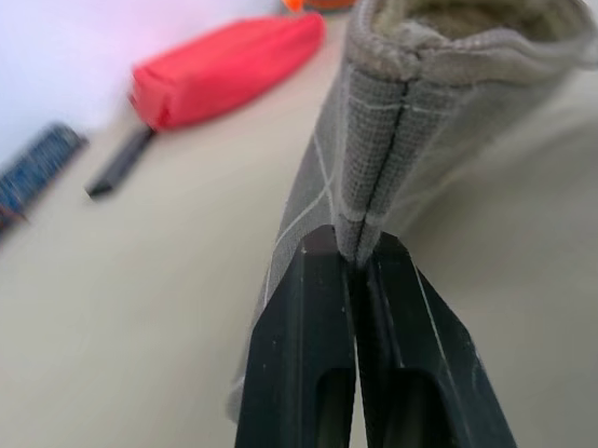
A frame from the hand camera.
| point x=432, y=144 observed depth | 0.062 m |
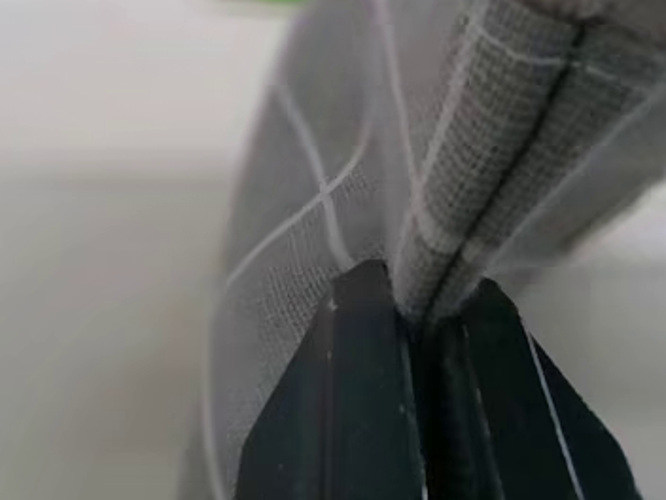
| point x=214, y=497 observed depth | 0.113 m |
